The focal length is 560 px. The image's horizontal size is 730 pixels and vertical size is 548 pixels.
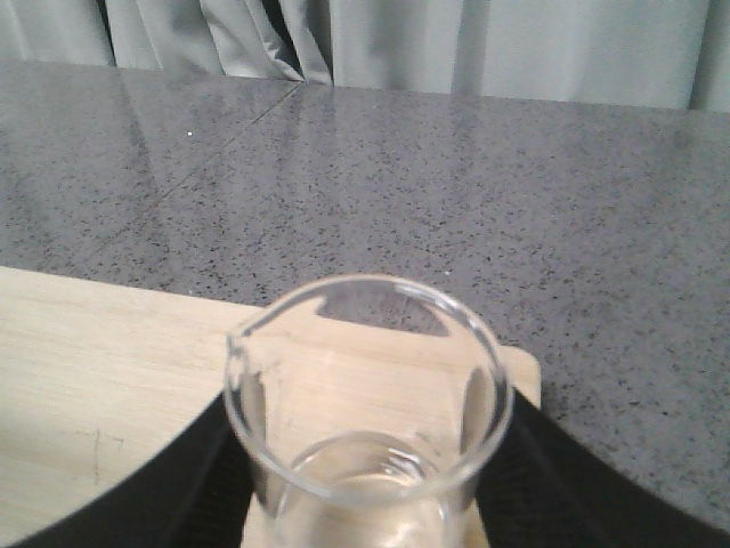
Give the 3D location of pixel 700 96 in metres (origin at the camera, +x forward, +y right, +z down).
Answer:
(0.443, 0.261, -0.130)

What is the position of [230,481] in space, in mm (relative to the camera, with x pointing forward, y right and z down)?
(89, -22, 35)

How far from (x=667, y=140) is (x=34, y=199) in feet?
1.35

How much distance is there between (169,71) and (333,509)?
53.3 cm

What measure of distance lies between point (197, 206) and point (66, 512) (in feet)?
0.67

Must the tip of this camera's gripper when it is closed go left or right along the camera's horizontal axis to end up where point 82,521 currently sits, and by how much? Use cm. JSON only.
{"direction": "left", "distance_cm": 3.5}

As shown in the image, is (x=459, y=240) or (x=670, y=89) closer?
(x=459, y=240)

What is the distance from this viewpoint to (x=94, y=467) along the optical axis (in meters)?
0.16

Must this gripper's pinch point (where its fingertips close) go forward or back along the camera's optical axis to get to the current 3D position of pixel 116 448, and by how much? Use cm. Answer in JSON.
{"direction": "forward", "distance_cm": 4.6}

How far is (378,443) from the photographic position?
12.9 centimetres

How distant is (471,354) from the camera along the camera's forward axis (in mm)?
113

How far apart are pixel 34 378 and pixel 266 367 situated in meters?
0.12

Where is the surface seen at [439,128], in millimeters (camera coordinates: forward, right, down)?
(418, 53, -100)

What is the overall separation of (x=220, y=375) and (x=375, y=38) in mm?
372

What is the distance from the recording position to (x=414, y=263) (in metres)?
0.27

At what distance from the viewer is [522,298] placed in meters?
0.25

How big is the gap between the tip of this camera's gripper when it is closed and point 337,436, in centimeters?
1.5

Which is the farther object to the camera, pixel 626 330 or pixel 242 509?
pixel 626 330

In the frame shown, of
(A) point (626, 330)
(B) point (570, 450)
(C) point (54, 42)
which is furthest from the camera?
(C) point (54, 42)

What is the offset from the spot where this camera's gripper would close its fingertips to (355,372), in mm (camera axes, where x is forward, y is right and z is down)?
(5, -4, -8)

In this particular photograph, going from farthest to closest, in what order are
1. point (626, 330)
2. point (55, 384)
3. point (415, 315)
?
point (626, 330) → point (55, 384) → point (415, 315)

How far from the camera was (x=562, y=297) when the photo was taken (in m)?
0.25

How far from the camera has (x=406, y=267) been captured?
270 millimetres

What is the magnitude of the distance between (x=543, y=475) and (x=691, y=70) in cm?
45.0

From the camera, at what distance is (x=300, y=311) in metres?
0.11

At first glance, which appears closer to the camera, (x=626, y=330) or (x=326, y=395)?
(x=326, y=395)

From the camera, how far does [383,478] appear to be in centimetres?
12.2
